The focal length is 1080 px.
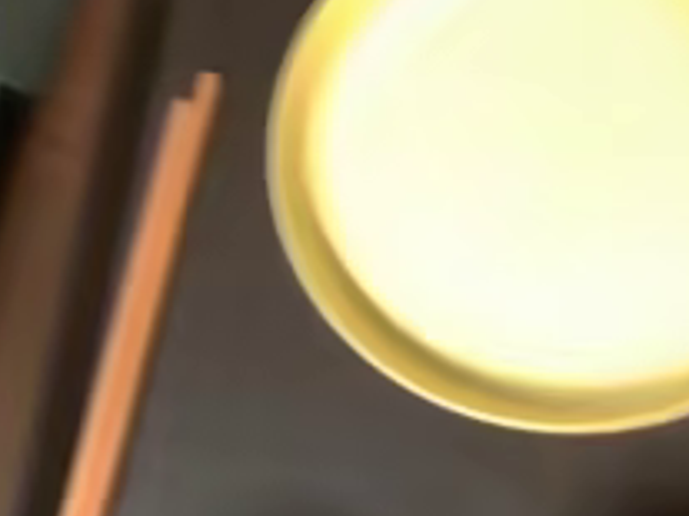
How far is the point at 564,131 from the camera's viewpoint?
37.4 cm

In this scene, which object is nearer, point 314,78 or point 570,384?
point 570,384

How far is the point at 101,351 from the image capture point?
39.3 centimetres

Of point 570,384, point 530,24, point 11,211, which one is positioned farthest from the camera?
point 11,211

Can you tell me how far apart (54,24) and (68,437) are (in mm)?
165

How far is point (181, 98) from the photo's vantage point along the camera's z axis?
1.336ft

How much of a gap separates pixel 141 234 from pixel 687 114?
0.626ft

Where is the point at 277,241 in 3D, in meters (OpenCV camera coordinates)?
(-0.025, -0.006, 0.388)

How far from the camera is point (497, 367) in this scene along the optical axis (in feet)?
1.19

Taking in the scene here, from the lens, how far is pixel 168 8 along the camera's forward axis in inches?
16.44

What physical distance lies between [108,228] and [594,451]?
188 mm

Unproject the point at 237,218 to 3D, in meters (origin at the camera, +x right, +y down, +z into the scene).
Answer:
(-0.040, -0.015, 0.393)

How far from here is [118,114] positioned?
41.3 cm

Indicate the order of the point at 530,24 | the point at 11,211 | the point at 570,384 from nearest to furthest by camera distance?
1. the point at 570,384
2. the point at 530,24
3. the point at 11,211

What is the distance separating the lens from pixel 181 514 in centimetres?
37.5

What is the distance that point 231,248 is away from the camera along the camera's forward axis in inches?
15.39

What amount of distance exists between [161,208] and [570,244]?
5.70 inches

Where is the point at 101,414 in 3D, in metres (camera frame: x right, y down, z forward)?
(-0.089, 0.057, 0.385)

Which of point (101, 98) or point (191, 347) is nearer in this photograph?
point (191, 347)

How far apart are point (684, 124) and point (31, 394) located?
246mm

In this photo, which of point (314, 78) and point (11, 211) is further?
point (11, 211)

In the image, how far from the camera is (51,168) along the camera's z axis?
41.4 centimetres

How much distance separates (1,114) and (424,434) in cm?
19.9
